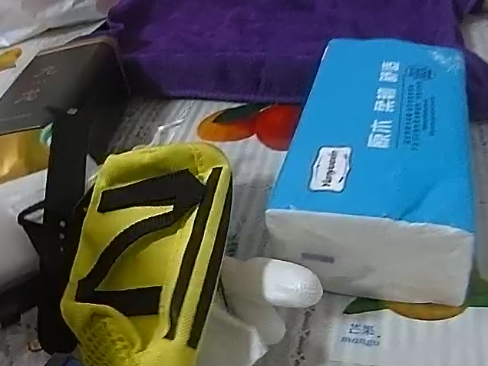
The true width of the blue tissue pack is 3 inches.
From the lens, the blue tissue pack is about 7 inches away.
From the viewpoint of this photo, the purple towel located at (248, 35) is 16 inches away.
